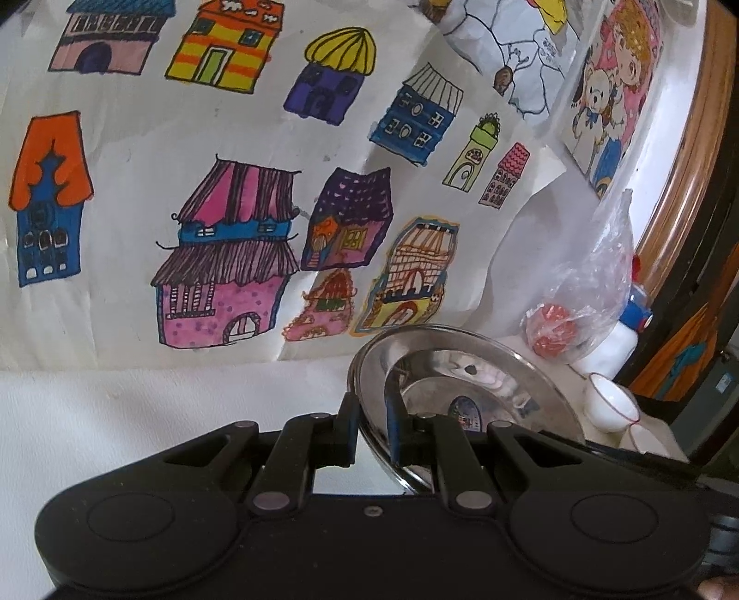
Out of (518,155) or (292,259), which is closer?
(292,259)

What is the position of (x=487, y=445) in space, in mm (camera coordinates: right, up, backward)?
(32, -36, -88)

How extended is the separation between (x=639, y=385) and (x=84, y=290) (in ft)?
3.557

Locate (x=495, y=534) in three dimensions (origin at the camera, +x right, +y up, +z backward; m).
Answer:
(0.022, -0.038, -0.049)

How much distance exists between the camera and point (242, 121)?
12.6 centimetres

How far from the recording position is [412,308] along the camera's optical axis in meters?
0.271

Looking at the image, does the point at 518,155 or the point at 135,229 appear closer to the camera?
the point at 135,229

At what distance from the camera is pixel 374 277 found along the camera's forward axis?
23.3cm

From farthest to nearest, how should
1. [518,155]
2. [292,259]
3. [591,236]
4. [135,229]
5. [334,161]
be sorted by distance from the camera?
1. [591,236]
2. [518,155]
3. [292,259]
4. [334,161]
5. [135,229]

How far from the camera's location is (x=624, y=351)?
395 millimetres

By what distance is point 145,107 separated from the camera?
97 millimetres

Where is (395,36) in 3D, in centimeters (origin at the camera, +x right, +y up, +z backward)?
(1.2, 14.2, -13.2)

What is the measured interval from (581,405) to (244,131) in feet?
1.398

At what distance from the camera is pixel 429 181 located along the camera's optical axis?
0.696 feet

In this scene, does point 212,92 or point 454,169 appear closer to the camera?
point 212,92

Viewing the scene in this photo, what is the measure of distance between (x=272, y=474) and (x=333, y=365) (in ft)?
0.573

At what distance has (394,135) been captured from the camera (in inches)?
6.84

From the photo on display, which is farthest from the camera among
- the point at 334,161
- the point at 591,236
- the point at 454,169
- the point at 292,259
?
the point at 591,236

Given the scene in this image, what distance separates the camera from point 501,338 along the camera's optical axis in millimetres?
424

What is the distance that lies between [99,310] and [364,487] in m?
0.164

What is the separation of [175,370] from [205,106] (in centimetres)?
14.0

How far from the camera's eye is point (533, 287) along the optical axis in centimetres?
41.1
